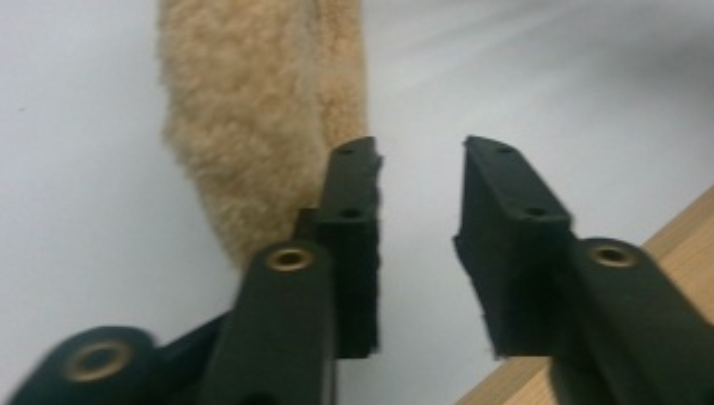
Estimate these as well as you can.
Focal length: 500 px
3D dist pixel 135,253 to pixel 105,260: 11 mm
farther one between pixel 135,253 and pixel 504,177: pixel 135,253
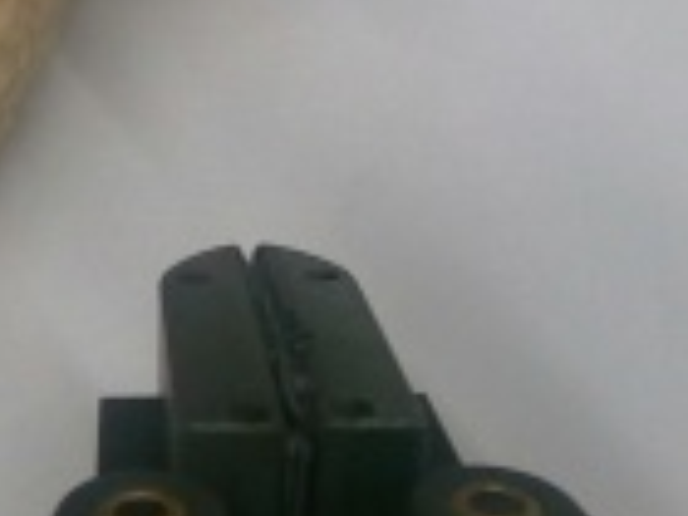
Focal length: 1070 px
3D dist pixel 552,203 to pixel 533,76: 20 mm
